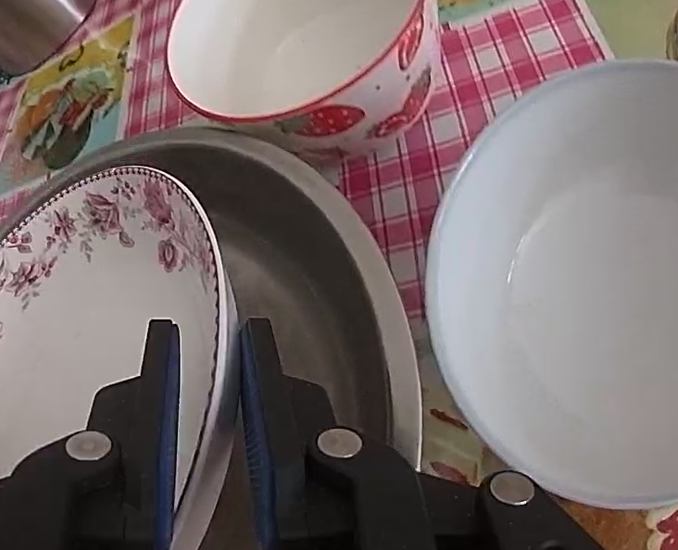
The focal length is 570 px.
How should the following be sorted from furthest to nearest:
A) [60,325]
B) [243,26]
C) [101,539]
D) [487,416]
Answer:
[243,26], [60,325], [487,416], [101,539]

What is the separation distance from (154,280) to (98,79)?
0.222 m

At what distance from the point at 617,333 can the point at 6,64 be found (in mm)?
453

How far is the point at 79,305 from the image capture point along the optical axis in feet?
0.636

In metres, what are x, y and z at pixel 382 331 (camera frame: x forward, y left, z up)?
(0.140, -0.011, -0.014)

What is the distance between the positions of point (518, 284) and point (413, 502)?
0.101m

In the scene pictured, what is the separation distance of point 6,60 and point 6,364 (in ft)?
0.996

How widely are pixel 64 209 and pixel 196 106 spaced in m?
0.064

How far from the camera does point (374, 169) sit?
0.749ft

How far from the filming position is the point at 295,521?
74 mm

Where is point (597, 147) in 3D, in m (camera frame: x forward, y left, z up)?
(0.154, -0.079, 0.034)

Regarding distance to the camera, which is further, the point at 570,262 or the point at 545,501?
the point at 570,262

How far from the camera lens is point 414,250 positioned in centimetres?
21.0

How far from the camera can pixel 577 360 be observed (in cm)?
15.2

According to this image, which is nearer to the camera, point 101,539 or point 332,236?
point 101,539

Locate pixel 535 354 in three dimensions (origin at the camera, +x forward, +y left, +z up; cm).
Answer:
(15.5, -5.7, -2.4)

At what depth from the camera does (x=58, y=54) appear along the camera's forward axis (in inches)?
14.65

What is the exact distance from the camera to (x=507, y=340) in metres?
0.156

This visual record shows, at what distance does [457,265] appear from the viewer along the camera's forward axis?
149 mm

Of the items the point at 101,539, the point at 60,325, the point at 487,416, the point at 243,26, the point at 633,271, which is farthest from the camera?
the point at 243,26

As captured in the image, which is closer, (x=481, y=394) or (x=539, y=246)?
(x=481, y=394)

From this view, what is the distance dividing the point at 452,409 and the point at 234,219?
97mm

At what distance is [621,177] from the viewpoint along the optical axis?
0.511ft
